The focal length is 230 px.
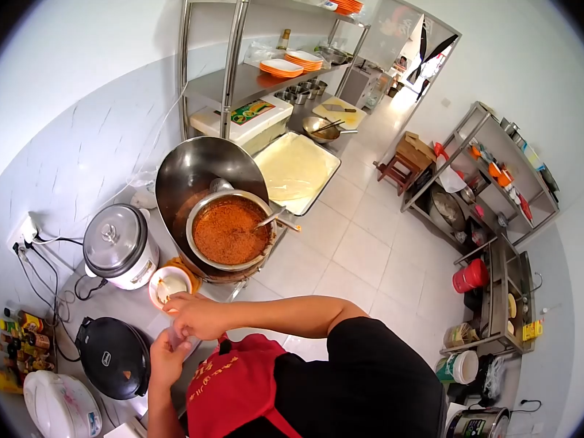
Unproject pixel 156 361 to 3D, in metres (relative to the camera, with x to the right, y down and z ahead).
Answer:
(-0.259, 0.263, 0.299)

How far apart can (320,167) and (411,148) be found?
1.64 m

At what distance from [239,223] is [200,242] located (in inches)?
5.63

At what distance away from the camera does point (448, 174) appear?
1.89 meters

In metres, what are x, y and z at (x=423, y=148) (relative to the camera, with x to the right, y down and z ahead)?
(1.451, -0.803, 2.087)

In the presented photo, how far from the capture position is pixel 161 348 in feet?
1.04

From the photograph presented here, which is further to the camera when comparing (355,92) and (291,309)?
(355,92)

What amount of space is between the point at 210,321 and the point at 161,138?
795mm

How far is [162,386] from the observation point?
0.28 metres

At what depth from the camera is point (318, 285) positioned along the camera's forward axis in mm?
1646

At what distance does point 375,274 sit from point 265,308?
69.18 inches

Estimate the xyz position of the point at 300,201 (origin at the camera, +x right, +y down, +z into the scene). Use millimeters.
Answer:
(37, -73, 963)

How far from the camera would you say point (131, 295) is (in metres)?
0.67

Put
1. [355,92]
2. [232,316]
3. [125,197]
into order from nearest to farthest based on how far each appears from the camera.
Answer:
[232,316] → [125,197] → [355,92]

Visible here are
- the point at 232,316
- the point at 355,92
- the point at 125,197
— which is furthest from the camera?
the point at 355,92

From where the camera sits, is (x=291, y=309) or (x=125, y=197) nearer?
(x=291, y=309)

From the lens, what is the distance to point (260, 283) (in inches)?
60.94

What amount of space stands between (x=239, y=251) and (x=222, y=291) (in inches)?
9.13

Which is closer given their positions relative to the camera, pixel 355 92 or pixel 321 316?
pixel 321 316

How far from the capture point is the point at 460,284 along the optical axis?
1980 mm

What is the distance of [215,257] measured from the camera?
0.63 metres

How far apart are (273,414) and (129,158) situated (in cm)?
90.9

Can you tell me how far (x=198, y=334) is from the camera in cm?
33.9
